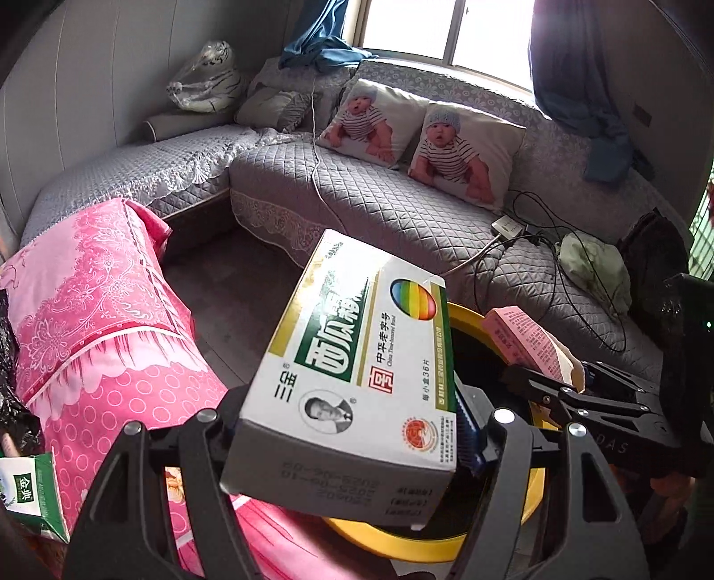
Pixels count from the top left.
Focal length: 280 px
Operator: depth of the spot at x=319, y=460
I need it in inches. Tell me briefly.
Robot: The depth of the spot at x=319, y=460 is 2.5in.
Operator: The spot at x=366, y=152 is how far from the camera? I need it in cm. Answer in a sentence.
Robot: The distance from the camera to the spot at x=366, y=152 is 97.0cm.
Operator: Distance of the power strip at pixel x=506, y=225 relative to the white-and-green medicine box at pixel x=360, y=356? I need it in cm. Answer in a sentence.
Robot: As the crow flies, the white-and-green medicine box at pixel x=360, y=356 to the power strip at pixel x=506, y=225 is 82.3cm.
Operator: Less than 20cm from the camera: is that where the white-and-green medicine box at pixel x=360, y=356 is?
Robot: Yes.
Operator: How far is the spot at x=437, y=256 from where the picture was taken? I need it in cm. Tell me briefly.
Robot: From the lens, the spot at x=437, y=256 is about 59.9cm away.
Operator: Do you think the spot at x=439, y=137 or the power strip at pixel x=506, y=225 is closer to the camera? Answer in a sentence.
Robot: Looking at the spot at x=439, y=137 and the power strip at pixel x=506, y=225, what sits nearer the lens is the power strip at pixel x=506, y=225.
